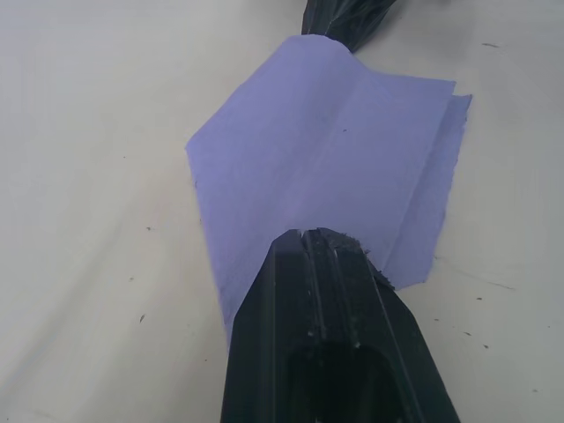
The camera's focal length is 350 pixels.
i need the depth for the surface at <402, 132>

11.7 cm

Please give distance of the surface at <389, 106> from the surface at <402, 132>.

1.3 cm

Estimate the camera's range to the surface at <389, 106>.

12.4 cm

Measure the straight-line distance from the surface at <426, 140> to the surface at <64, 330>.

12.4 cm

Where along the depth axis is the surface at <426, 140>, counting from the camera?

11.5 cm

